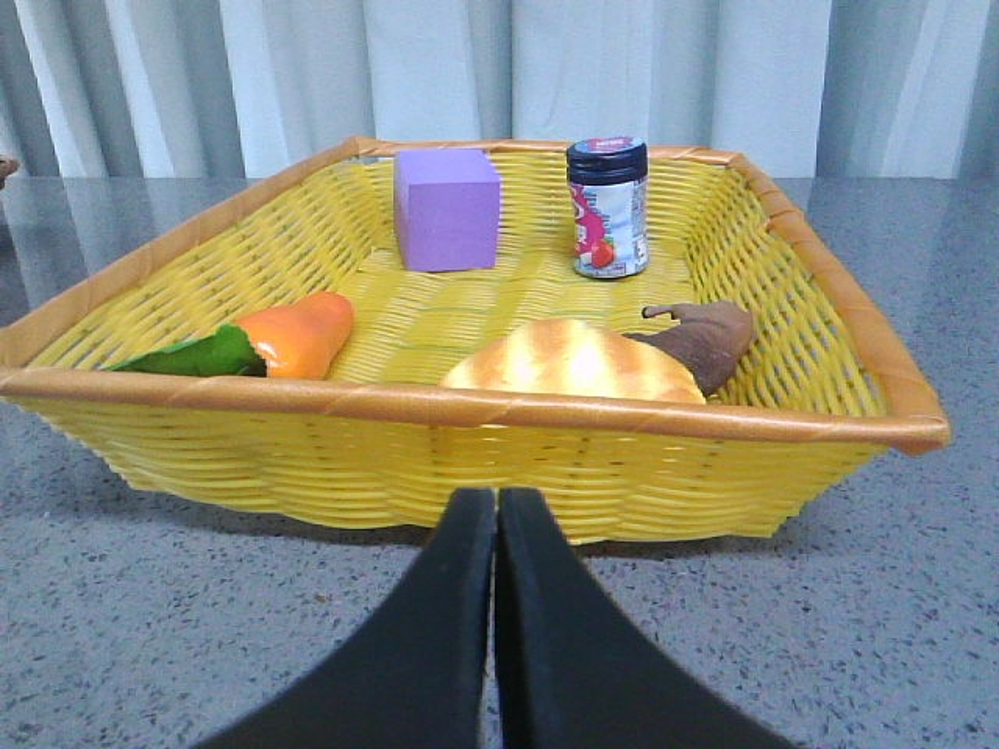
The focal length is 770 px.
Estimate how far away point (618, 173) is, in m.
0.444
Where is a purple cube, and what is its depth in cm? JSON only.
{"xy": [445, 186], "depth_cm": 45.9}
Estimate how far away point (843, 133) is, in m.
0.710
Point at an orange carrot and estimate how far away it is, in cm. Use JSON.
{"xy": [300, 336], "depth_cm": 32.7}
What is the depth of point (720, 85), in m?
0.685
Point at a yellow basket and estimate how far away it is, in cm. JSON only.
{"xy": [369, 445], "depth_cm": 23.0}
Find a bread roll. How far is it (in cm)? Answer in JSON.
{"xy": [570, 358], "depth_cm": 27.7}
